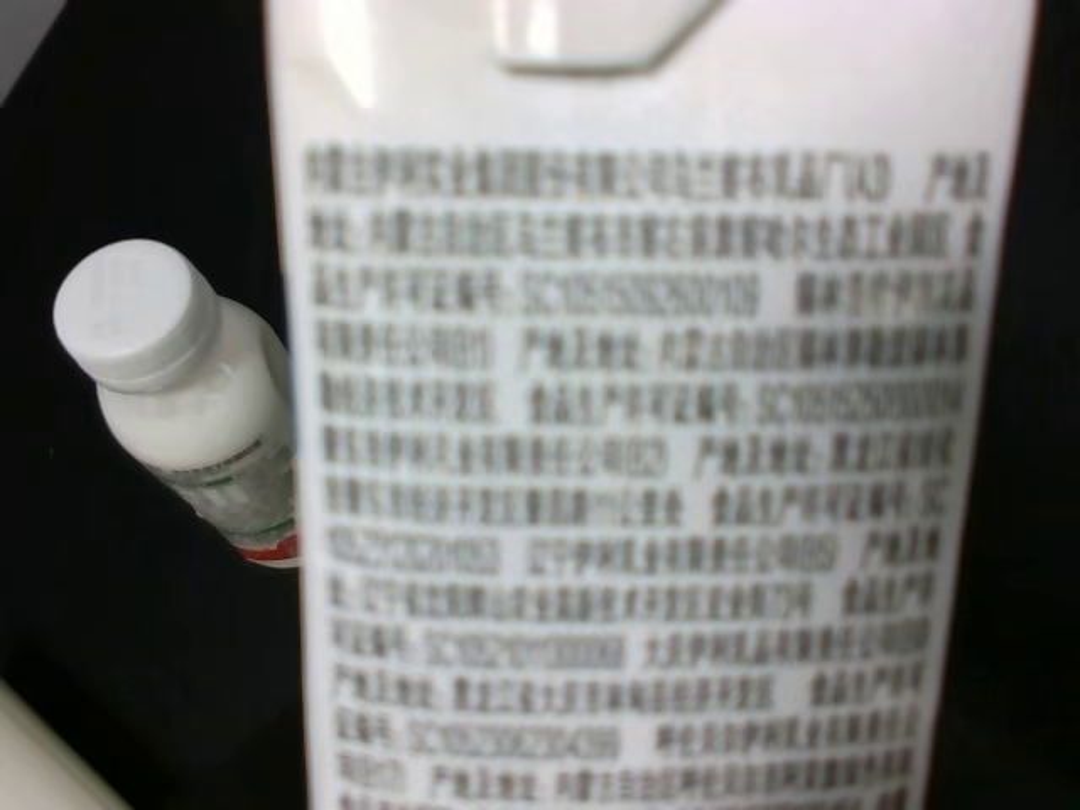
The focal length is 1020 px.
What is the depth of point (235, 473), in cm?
31.6
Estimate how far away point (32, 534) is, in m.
0.406
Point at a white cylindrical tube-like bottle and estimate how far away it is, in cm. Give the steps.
Pixel: (189, 370)
Edges: (71, 272), (291, 472)
Span in the image = sqrt((291 - 71)**2 + (472 - 272)**2) = 297 px
Actual span ~ 9.0 cm
Depth = focal length * actual span / span in the image = 1020 * 9.0 / 297 = 30.9 cm
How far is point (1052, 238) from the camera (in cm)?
42.9
